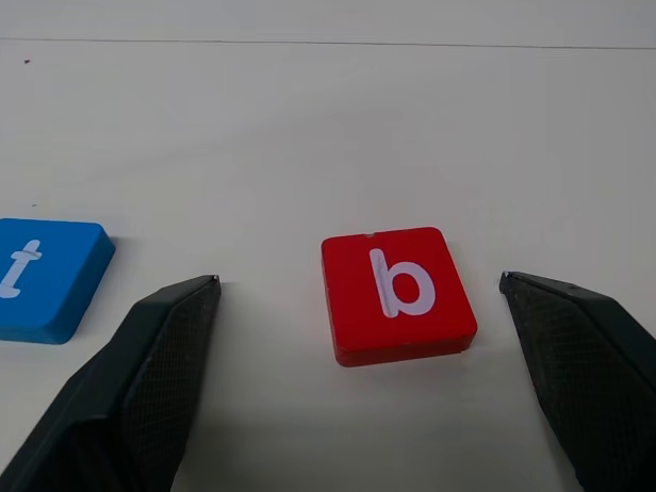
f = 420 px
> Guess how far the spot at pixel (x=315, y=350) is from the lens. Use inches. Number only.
3.9
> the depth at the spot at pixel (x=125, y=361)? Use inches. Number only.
2.4
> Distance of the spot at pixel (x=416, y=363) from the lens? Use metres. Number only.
0.096
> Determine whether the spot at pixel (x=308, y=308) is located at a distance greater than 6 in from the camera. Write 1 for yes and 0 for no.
0
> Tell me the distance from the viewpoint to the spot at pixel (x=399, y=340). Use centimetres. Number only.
8.7
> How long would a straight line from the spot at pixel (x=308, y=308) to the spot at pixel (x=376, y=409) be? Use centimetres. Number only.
2.9
